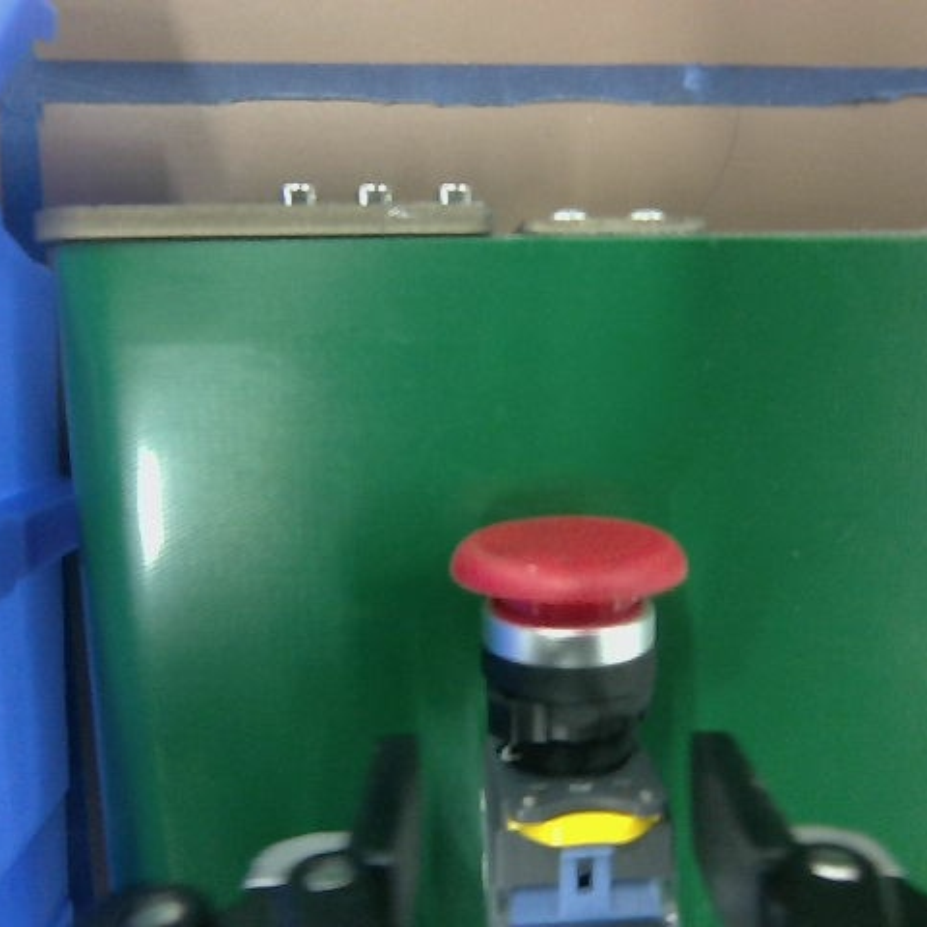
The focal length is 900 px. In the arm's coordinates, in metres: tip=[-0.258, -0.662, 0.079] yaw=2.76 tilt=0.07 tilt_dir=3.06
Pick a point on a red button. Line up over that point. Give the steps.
Red button: at (564, 561)
Where the gripper would land: (551, 788)
Offset right in the picture: about 0.001 m
Offset up in the picture: about 0.044 m
Picture right, in the arm's axes = (cos(yaw), sin(yaw)) = (cos(2.76), sin(2.76)) = (-0.928, 0.372)
Picture up, in the arm's axes = (-sin(yaw), cos(yaw)) = (-0.372, -0.928)
Move = offset right * picture right + offset up * picture up = 0.001 * (-0.928, 0.372) + 0.044 * (-0.372, -0.928) = (-0.017, -0.040) m
Goal = tip + move = (-0.258, -0.662) + (-0.017, -0.040) = (-0.275, -0.702) m
Length of the move = sqrt((-0.017)^2 + (-0.040)^2) = 0.043 m
Already lined up (within 0.02 m)? 0.043 >= 0.02, so no
